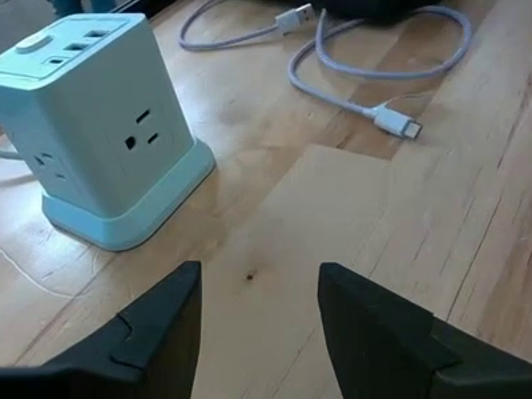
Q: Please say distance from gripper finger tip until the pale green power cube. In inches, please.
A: 4
